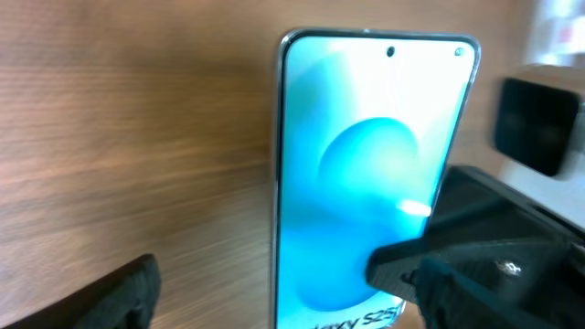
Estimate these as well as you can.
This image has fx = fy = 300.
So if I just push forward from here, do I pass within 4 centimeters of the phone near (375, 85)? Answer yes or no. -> no
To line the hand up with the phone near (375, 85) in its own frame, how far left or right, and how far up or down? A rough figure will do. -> Go 3 centimeters right and 5 centimeters up.
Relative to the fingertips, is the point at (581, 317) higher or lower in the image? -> In the image, the point at (581, 317) appears lower than the fingertips.
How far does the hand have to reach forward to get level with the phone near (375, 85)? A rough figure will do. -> Something like 2 centimeters.
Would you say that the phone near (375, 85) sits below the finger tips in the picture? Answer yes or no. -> No.
